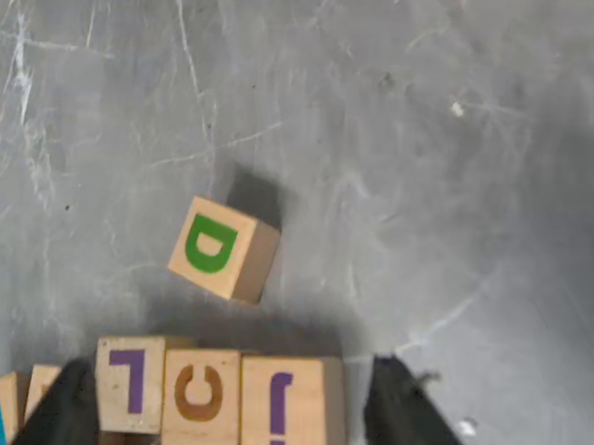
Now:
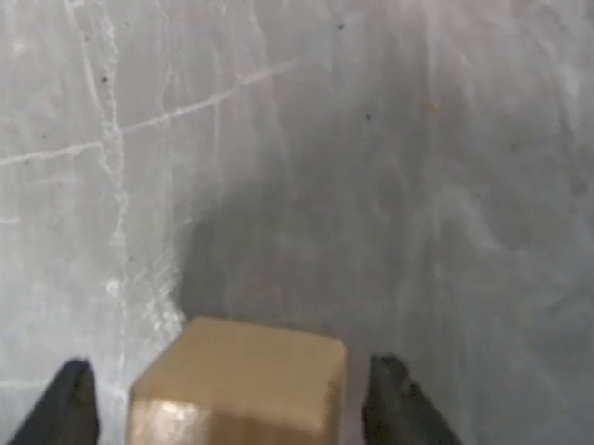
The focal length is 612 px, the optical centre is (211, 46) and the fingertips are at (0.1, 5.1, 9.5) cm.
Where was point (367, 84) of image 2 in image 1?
[320, 128]
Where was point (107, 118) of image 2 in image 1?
[209, 142]
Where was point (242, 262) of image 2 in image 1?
[261, 205]
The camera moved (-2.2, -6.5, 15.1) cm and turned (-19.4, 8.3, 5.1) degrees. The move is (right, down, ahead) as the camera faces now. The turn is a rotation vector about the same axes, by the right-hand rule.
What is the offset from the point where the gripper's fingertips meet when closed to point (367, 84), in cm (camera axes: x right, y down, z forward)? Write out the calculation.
In image 1: (320, 128)
Lens distortion: small
Corrected for the turn = (320, 128) rotated by (19.4, -8.3, -5.1) degrees = (228, -87)
Parallax in y = -87 − 84 = -171 px
Pixels from centre = -87 − 46 = -133 px
Depth = (focal length × move down − pixels from centre × move ahead) / parallax = (612 × (-6.5) − (-133) × 15.1) / (-171) = (-3978 − (-2008.3)) / (-171) = -1969.7 / (-171) = 11.5 cm
Right of the camera = (x − centre x) × depth / focal length = (367 − 211) × 11.5 / 612 = 2.9 cm
Down from the camera = (y − centre y) × depth / focal length = (84 − 46) × 11.5 / 612 = 0.7 cm
Offset = (right, down, depth) − fingertips = (2.9, 0.7, 11.5) − (0.1, 5.1, 9.5) = (2.8, -4.4, 2.0) cm
Between the fingers? no
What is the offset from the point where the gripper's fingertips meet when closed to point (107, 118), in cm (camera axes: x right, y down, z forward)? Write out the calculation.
In image 1: (209, 142)
Lens distortion: small
Corrected for the turn = (209, 142) rotated by (19.4, -8.3, -5.1) degrees = (118, -64)
Parallax in y = -64 − 118 = -182 px
Pixels from centre = -64 − 46 = -110 px
Depth = (focal length × move down − pixels from centre × move ahead) / parallax = (612 × (-6.5) − (-110) × 15.1) / (-182) = (-3978 − (-1661)) / (-182) = -2317 / (-182) = 12.7 cm
Right of the camera = (x − centre x) × depth / focal length = (107 − 211) × 12.7 / 612 = -2.2 cm
Down from the camera = (y − centre y) × depth / focal length = (118 − 46) × 12.7 / 612 = 1.5 cm
Offset = (right, down, depth) − fingertips = (-2.2, 1.5, 12.7) − (0.1, 5.1, 9.5) = (-2.3, -3.6, 3.2) cm
Between the fingers? no
